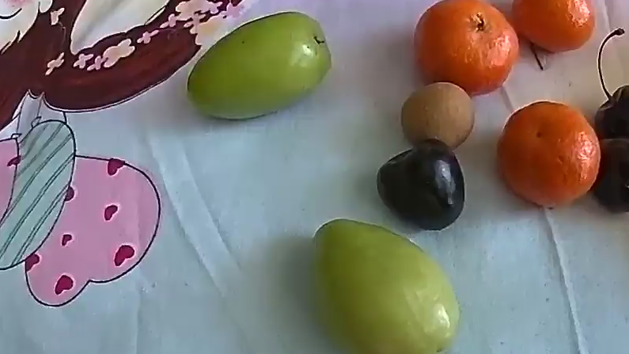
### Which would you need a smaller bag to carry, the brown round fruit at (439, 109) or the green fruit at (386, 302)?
the brown round fruit

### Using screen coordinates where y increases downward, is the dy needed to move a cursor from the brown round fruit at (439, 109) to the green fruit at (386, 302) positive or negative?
positive

